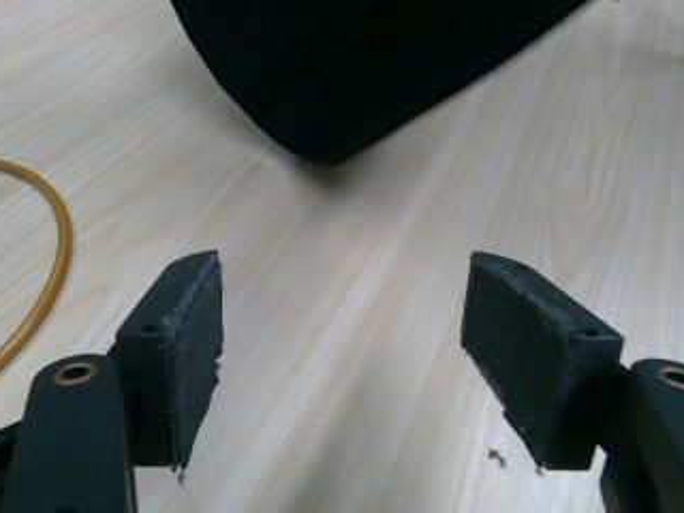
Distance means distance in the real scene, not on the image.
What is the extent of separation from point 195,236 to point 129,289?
0.124 feet

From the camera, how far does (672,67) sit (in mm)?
331

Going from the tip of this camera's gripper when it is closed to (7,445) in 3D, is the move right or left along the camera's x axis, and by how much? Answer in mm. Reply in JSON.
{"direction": "left", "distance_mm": 45}

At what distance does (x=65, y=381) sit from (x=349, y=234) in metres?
0.161

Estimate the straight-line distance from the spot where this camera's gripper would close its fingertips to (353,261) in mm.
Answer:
91

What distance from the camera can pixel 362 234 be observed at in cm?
21.5

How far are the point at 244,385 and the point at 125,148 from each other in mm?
154

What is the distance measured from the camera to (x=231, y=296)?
0.617ft

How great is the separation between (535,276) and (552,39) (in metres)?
0.323

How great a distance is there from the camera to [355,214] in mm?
222

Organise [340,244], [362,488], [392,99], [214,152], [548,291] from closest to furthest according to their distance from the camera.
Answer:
[548,291] < [362,488] < [392,99] < [340,244] < [214,152]

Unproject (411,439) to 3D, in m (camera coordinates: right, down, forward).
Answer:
(0.023, 0.062, 0.158)

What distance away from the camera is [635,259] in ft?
0.715

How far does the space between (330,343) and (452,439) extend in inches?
2.13

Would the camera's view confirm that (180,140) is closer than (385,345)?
No

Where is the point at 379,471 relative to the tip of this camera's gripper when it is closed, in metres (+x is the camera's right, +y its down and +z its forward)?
(0.012, 0.062, 0.037)

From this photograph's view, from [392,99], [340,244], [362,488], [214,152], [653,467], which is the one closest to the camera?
[653,467]

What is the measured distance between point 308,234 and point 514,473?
4.82 inches

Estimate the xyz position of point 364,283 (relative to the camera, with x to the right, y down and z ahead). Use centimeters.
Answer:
(0.9, 1.1, 19.8)

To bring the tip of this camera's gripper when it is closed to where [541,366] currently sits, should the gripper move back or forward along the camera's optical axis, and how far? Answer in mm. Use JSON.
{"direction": "back", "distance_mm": 35}

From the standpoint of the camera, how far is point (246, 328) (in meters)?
0.180

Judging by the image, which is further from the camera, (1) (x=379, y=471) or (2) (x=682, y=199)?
(2) (x=682, y=199)

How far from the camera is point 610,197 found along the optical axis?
0.243 meters

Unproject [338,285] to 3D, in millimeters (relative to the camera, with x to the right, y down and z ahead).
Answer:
(-2, 12, 196)

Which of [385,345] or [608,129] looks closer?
[385,345]

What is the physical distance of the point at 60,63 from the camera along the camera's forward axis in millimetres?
293

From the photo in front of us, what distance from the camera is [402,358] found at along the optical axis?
177 mm
